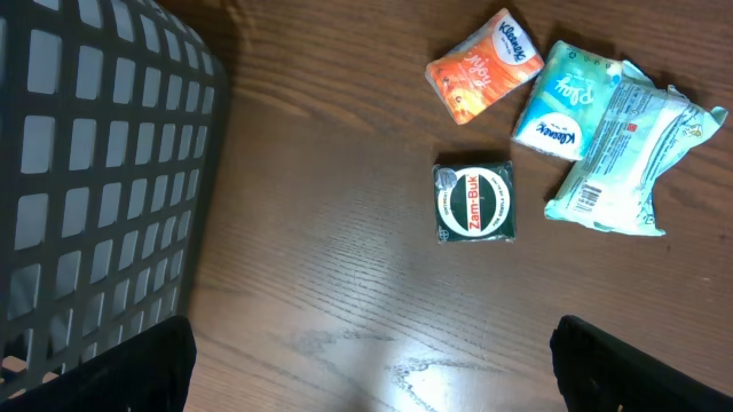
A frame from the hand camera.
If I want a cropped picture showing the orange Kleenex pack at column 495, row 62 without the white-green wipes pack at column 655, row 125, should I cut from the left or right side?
right

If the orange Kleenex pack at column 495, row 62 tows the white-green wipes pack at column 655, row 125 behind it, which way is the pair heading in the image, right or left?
left

